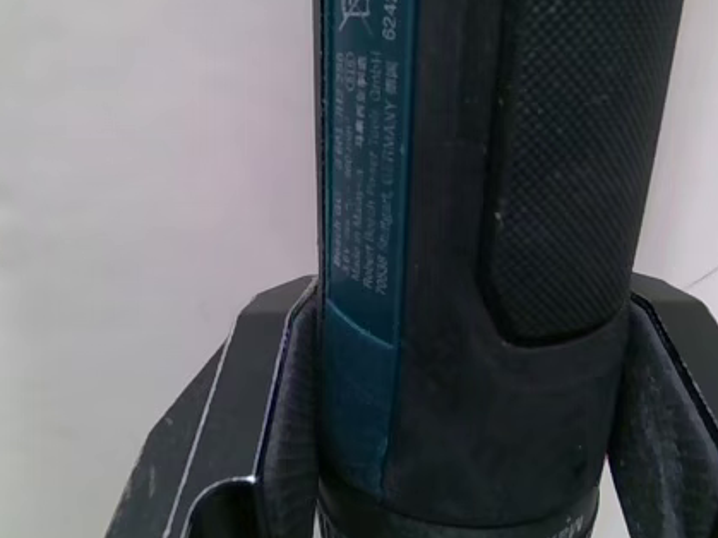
Relative to the point at column 382, row 89, the point at column 165, row 266 is further back by 5.2 cm.
Measured from the camera, the farther of the point at column 424, row 170 and the point at column 194, row 62 is the point at column 194, row 62.
From the viewpoint of this photo, the point at column 36, row 273 is 11.5 cm away.
distance from the point at column 165, row 266 to the point at column 36, row 273 is roughly 2.2 cm
